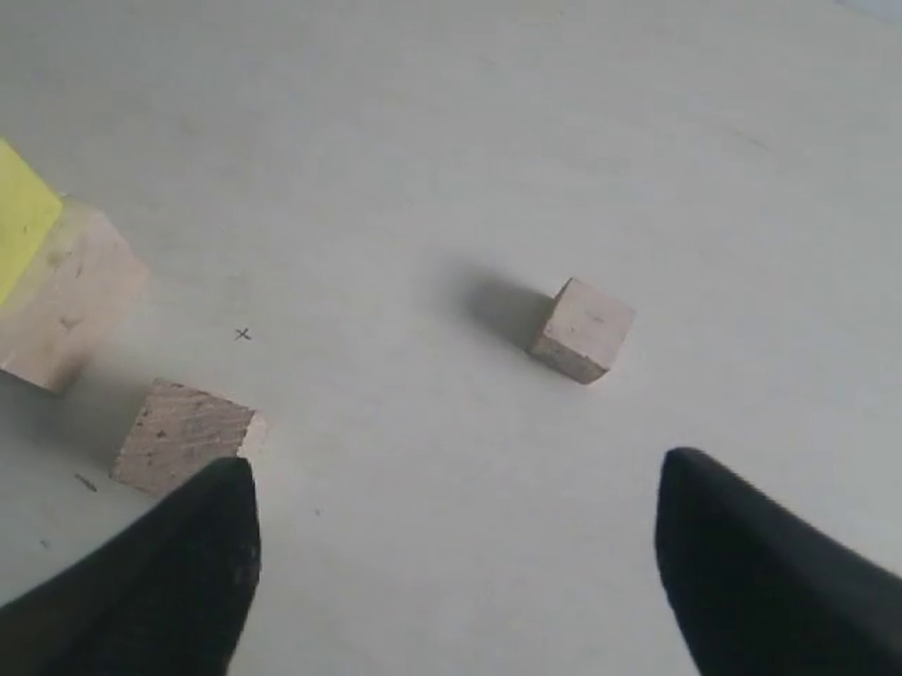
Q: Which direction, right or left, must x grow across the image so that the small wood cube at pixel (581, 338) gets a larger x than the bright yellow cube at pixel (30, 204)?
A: Right.
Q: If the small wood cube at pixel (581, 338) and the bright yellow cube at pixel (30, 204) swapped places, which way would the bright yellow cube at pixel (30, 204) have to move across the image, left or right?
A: Right.
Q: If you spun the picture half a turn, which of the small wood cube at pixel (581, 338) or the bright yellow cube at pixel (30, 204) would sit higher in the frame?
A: The small wood cube.
